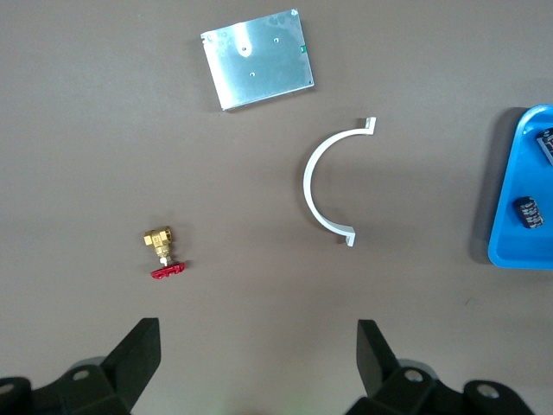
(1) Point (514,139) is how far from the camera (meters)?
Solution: 0.506
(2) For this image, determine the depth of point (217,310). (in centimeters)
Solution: 56.6
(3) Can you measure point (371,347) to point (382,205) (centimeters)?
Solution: 44.6
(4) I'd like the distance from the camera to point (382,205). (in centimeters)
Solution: 54.6
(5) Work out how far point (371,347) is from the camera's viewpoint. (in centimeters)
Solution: 12.5
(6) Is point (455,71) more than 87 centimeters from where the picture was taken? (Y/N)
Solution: N
